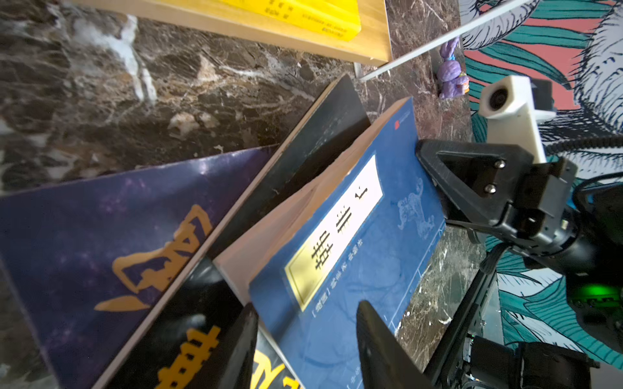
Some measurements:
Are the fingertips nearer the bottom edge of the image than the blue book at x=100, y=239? yes
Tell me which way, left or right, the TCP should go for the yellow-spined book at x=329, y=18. right
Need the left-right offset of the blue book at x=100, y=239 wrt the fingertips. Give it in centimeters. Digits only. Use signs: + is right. -7.1
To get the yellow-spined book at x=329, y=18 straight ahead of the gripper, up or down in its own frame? up
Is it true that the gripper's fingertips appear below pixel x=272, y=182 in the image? yes
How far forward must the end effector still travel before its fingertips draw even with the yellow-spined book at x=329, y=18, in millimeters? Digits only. 101
